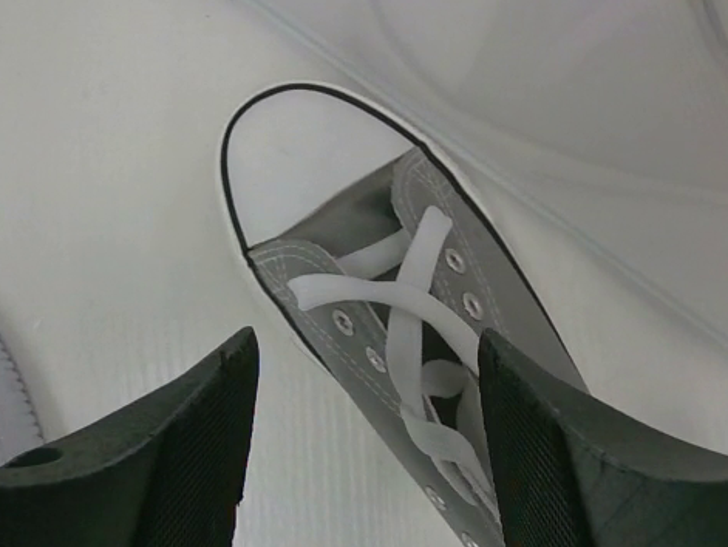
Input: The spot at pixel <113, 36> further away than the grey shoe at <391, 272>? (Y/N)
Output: Y
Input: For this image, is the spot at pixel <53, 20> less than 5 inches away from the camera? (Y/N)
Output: N
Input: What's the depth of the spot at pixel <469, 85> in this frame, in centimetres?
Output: ~25.7 centimetres
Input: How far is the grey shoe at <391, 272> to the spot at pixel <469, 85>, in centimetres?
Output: ~10.8 centimetres
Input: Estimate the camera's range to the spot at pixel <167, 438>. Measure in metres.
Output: ~0.086 metres
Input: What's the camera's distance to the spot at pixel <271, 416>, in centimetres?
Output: ~24.0 centimetres
